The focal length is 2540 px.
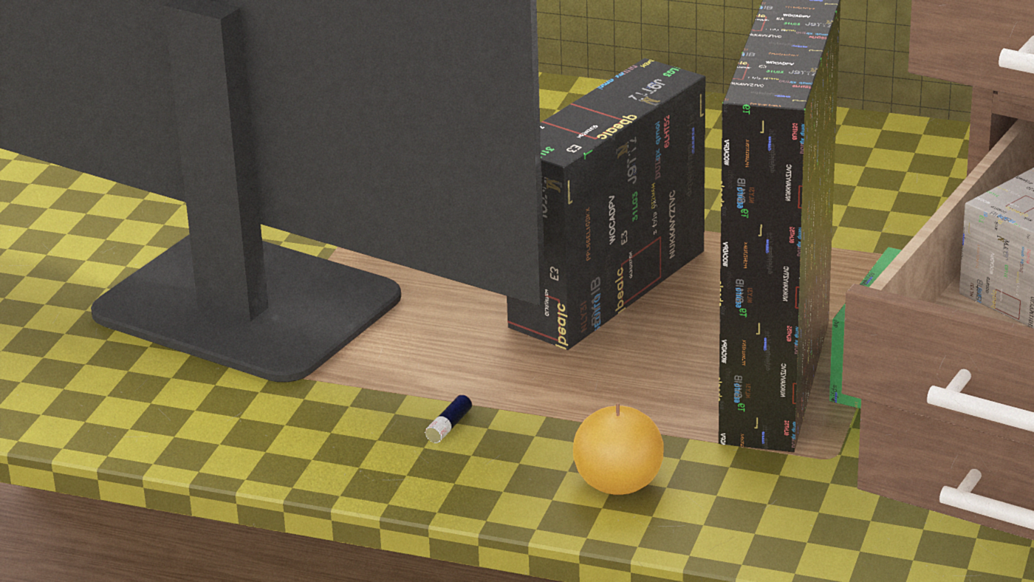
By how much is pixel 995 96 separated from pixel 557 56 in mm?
851

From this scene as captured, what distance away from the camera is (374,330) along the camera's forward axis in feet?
6.804

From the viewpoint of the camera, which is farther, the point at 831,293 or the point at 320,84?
the point at 831,293

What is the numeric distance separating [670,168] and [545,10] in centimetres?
48.6

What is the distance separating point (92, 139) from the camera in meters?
2.115

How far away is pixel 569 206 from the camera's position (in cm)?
197.5

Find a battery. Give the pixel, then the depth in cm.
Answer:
(448, 419), 193.5 cm

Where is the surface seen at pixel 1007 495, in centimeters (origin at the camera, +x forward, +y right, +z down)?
(161.1, 31.2, 13.0)

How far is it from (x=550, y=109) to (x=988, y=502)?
923 millimetres

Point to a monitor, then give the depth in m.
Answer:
[291,152], 1.997 m

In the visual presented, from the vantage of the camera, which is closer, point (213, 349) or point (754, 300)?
point (754, 300)

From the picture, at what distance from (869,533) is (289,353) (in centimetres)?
50.0

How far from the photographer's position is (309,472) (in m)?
1.902

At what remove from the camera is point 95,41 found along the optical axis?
2.059m

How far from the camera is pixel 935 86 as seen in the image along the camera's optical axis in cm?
242.8

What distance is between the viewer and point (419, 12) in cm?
186.1

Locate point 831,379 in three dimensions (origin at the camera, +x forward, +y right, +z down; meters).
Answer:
(1.951, 0.242, 0.068)

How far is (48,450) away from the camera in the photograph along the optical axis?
1.937 m

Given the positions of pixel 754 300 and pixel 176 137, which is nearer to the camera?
pixel 754 300
